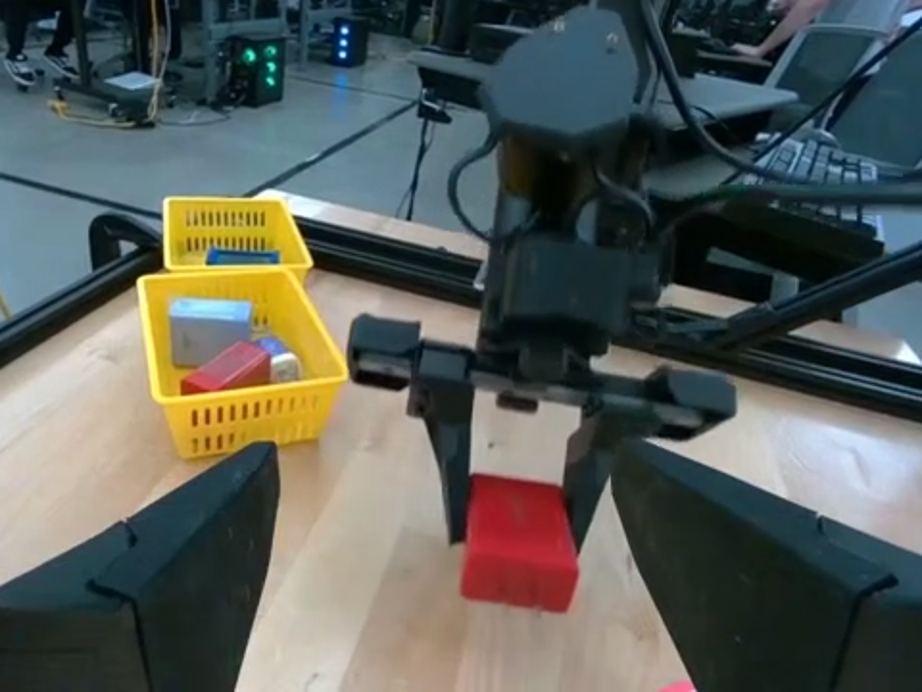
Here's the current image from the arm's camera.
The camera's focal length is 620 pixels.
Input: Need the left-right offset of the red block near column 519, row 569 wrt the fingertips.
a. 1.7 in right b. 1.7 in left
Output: a.
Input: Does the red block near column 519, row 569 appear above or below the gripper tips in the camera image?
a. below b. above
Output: a.
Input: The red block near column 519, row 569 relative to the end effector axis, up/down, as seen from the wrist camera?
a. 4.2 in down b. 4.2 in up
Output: a.
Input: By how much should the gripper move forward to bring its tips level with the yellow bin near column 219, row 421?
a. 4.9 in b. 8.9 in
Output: b.
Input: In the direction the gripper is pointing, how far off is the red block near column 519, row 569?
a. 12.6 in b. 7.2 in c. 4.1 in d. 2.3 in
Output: c.
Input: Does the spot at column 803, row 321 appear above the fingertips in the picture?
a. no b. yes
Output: b.
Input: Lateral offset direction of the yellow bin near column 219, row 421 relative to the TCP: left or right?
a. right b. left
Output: b.
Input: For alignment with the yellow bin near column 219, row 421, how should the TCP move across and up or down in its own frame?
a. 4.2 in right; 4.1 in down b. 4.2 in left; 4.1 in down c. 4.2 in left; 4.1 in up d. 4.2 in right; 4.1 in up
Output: b.
